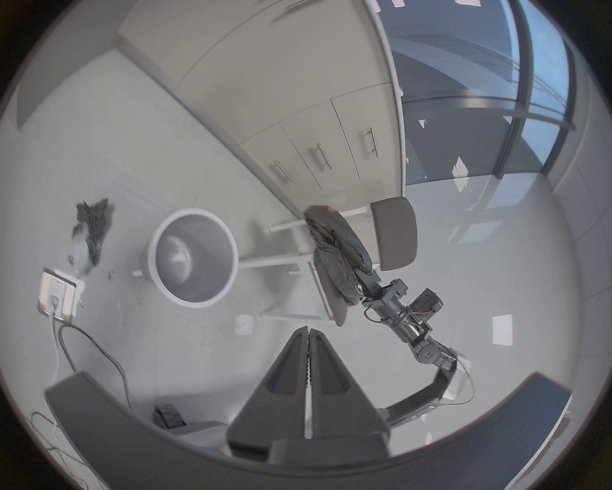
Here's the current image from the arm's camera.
Which of these is closer to the viewer: the point at (279, 104) or the point at (198, 298)? Reply in plain English.
Looking at the point at (279, 104) and the point at (198, 298), the camera sits closer to the point at (198, 298).
What's the depth of the point at (159, 279) in this frame? Roughly is fine. Reply in plain English.
Along the camera's viewing axis, the point at (159, 279) is 26 cm out.
camera distance: the point at (237, 224) less than the point at (217, 304)?
No.
What is the distance between the camera and the point at (387, 122)? Roughly is fine. Reply in plain English.
Seen from the camera, the point at (387, 122) lies at a depth of 51 cm.
Tell me how far into the scene the point at (191, 151) sits, measured from the camera. Roughly is fine. Reply in plain English.
Seen from the camera, the point at (191, 151) lies at a depth of 54 cm.
I want to know how far the point at (217, 304) is from the point at (198, 298). Roughly is fine. Reply in plain English.
The 3D distance between the point at (217, 304) and the point at (198, 298) comes to 29 cm.
